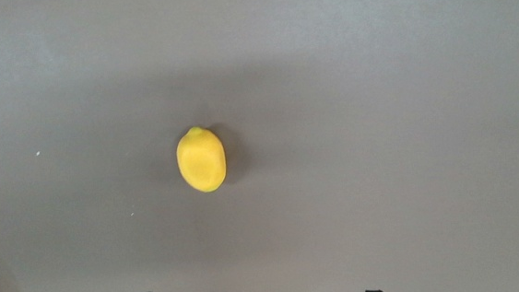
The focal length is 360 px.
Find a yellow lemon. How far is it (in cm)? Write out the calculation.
Location: (200, 148)
Edges: (196, 127), (205, 191)
Span in the image = √((205 - 196)² + (191 - 127)²) = 65 px
Physical span ≈ 8.8 cm
Distance from the camera = focal length × physical span / span in the image = 360 × 8.8 / 65 = 48.7 cm
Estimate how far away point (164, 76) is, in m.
0.485
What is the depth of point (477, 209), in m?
0.542
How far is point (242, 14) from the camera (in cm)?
45.8
